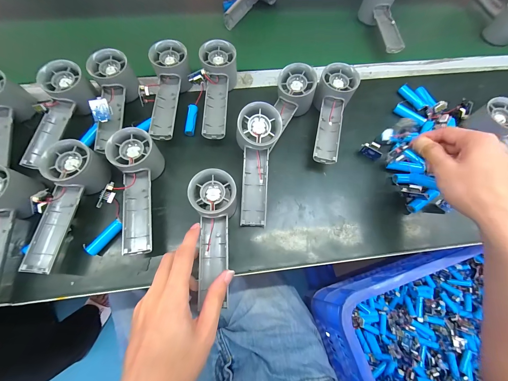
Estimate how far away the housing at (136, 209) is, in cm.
29.3
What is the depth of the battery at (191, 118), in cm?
35.9
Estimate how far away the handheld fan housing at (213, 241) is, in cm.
28.2
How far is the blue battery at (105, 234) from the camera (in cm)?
29.2
